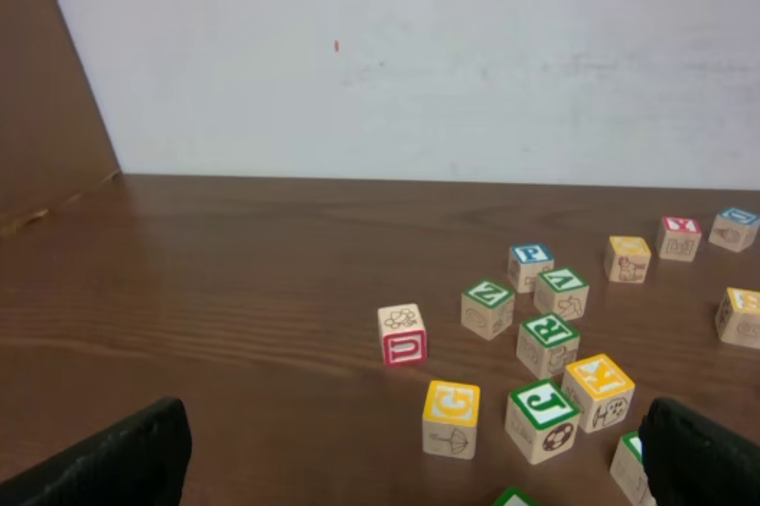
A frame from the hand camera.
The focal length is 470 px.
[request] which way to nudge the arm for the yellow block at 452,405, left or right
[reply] right
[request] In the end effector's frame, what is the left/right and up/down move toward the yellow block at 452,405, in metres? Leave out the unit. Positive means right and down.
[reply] [0.023, 0.118]
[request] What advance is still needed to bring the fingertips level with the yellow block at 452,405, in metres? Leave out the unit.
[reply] 0.131
